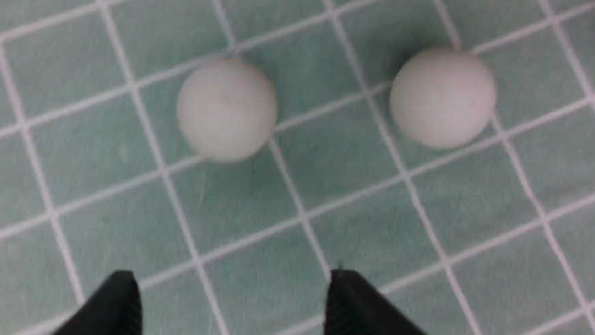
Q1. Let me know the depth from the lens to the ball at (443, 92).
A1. Around 24.0 cm.

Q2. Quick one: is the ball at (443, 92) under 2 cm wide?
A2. No.

